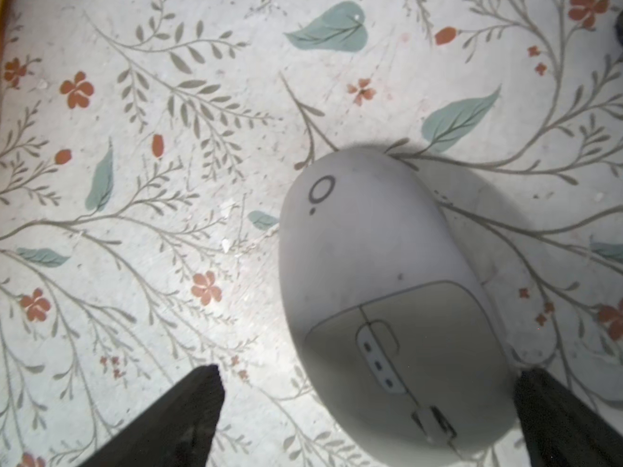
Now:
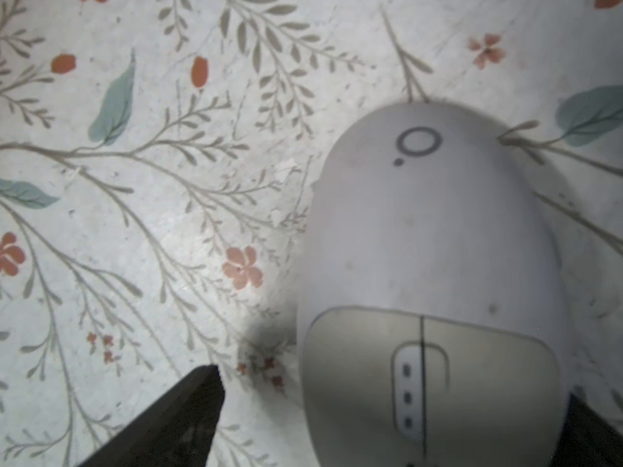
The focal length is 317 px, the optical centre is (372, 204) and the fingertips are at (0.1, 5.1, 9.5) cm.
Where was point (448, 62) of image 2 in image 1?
[334, 105]
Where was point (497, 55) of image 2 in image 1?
[370, 93]
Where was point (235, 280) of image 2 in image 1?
[201, 298]
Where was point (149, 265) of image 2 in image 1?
[139, 297]
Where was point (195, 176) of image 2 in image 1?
[163, 223]
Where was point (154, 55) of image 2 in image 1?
[124, 139]
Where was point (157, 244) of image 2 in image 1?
[143, 280]
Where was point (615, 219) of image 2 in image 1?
[481, 203]
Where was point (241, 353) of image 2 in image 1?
[213, 356]
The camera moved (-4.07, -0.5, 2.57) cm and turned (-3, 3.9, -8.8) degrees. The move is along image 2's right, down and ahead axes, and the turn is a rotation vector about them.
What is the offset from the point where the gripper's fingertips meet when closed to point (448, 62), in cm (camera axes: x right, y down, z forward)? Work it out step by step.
In image 1: (334, 105)
Lens distortion: small
Corrected for the turn = (334, 105) rotated by (3, -3.9, 8.8) degrees = (328, 79)
Shift in x = 328 - 448 = -120 px
Pixels from centre = 328 - 372 = -44 px
Depth = (focal length * move right - pixels from centre * move ahead) / shift = (317 * (-4.07) - (-44) * 2.57) / (-120) = (-1290.19 - (-113.08)) / (-120) = -1177.11 / (-120) = 9.8 cm
Right of the camera: about 2.4 cm
Down from the camera: about -4.1 cm
From the fingertips = (right, down, depth) - fingertips = (2.4, -4.1, 9.8) - (0.1, 5.1, 9.5) = (2.3, -9.2, 0.3) cm
Between the fingers? no
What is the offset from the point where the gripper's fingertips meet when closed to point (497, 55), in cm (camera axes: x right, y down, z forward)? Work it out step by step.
In image 1: (370, 93)
Lens distortion: small
Corrected for the turn = (370, 93) rotated by (3, -3.9, 8.8) degrees = (367, 73)
Shift in x = 367 - 497 = -130 px
Pixels from centre = 367 - 372 = -5 px
Depth = (focal length * move right - pixels from centre * move ahead) / shift = (317 * (-4.07) - (-5) * 2.57) / (-130) = (-1290.19 - (-12.85)) / (-130) = -1277.34 / (-130) = 9.8 cm
Right of the camera: about 3.9 cm
Down from the camera: about -4.3 cm
From the fingertips = (right, down, depth) - fingertips = (3.9, -4.3, 9.8) - (0.1, 5.1, 9.5) = (3.8, -9.4, 0.3) cm
Between the fingers? no
